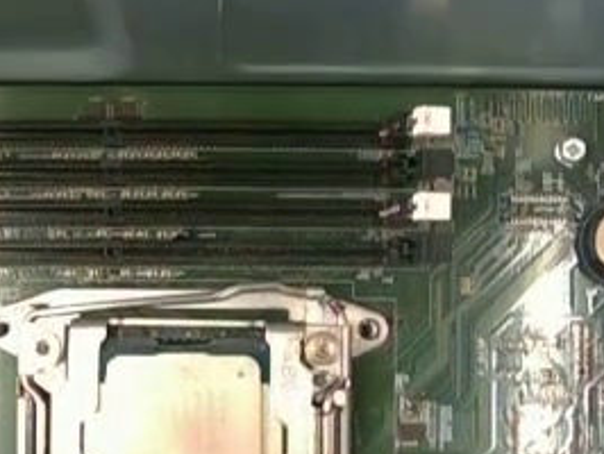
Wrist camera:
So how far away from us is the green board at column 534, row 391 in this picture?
23.4 centimeters
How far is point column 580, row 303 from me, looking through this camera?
23.8 centimeters
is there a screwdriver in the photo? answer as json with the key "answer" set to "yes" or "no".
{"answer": "no"}
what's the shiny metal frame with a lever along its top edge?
it's a cpu socket bracket that holds the processor in place.
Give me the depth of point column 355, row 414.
22.8 centimeters
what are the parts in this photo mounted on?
a green circuit board
